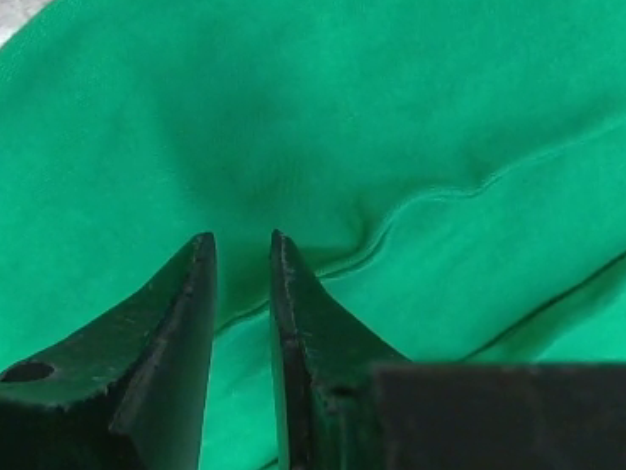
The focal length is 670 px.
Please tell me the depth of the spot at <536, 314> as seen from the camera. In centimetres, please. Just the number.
20.9
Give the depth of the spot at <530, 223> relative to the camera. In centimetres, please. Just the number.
18.8
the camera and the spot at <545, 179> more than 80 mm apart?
yes
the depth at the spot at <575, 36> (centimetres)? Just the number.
15.4
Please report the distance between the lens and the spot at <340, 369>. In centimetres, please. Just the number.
7.9
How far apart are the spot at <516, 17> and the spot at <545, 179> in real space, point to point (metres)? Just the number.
0.048
